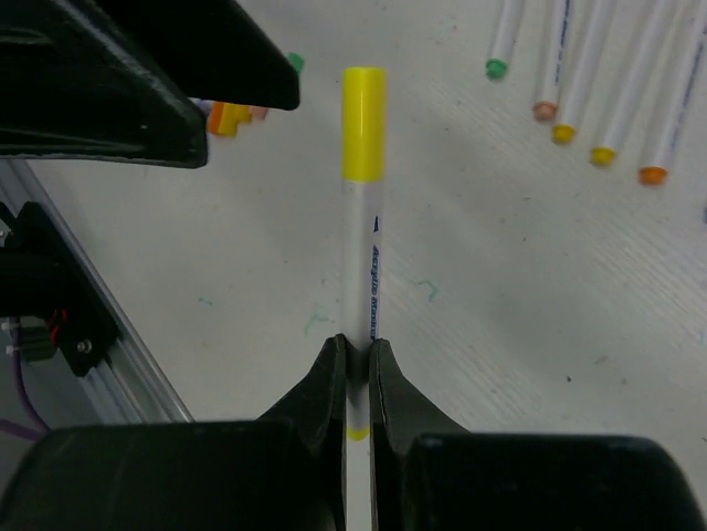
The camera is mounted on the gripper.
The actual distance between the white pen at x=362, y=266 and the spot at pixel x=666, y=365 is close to 7.7 inches.
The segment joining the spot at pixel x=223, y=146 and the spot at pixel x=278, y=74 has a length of 9.6 inches.
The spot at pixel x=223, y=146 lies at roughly 14.3 inches from the camera.
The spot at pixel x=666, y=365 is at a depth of 9.0 inches.
